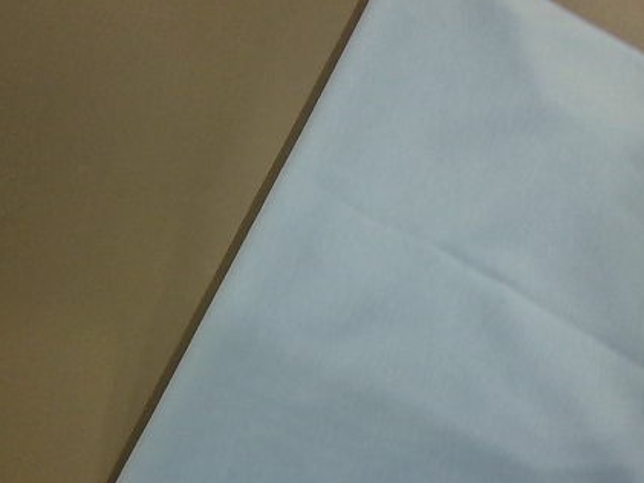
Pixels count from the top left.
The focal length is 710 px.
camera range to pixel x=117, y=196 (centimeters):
27.5
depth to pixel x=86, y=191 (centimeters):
27.3
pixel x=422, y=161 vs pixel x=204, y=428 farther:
pixel x=422, y=161
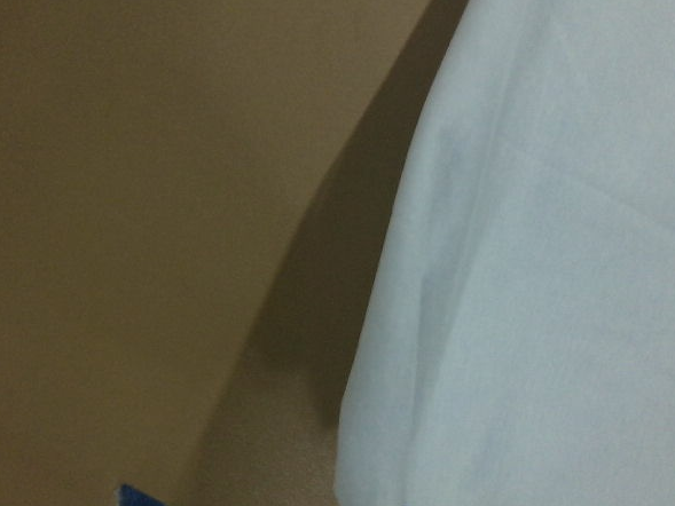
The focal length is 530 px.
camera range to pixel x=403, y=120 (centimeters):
17.9
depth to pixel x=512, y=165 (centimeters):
18.5
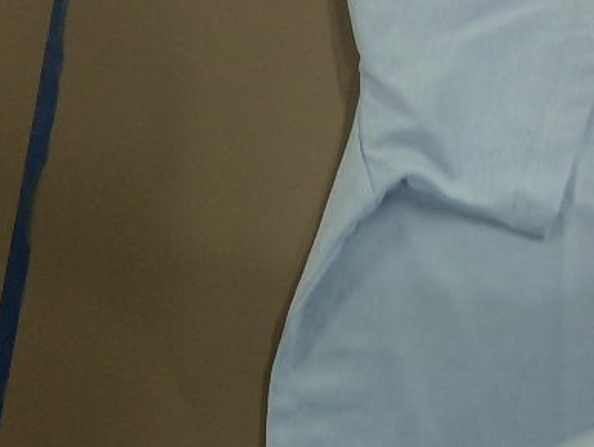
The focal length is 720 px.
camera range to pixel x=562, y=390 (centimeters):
33.6
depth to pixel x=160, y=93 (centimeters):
34.8
